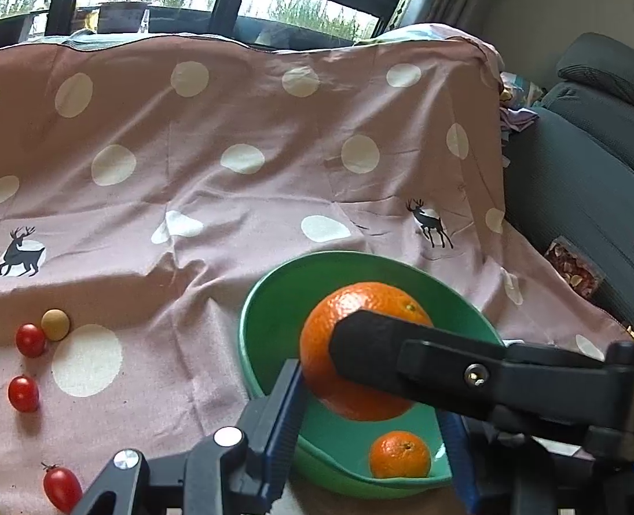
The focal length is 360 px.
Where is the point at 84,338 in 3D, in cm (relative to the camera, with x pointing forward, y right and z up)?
(24.9, -20.1, -6.3)

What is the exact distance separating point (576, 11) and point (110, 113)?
1.328m

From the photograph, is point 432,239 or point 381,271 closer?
point 381,271

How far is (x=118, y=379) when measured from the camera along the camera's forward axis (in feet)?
0.758

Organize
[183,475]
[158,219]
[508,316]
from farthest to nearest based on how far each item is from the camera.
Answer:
[508,316] > [158,219] > [183,475]

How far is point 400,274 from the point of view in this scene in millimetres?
308

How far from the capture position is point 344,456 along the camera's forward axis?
223 millimetres

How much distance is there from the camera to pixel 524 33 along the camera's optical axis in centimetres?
91.3

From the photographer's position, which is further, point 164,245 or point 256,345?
point 164,245

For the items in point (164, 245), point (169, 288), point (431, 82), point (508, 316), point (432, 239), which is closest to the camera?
point (169, 288)

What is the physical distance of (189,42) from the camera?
1.625 ft

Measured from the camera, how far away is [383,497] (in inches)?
7.00

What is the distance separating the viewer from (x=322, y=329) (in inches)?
3.90

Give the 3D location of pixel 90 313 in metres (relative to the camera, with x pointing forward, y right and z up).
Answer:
(0.261, -0.200, -0.044)

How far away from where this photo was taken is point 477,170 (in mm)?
610

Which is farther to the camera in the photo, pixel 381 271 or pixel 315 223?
pixel 315 223

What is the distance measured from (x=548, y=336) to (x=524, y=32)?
1113 millimetres

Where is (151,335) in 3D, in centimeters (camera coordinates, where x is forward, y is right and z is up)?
(26.6, -13.8, -6.1)

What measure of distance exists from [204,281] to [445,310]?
0.696 feet

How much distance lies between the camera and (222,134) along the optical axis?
51.4 cm

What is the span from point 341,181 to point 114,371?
1.406ft

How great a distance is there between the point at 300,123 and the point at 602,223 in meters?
0.602

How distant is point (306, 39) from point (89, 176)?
1.127 m
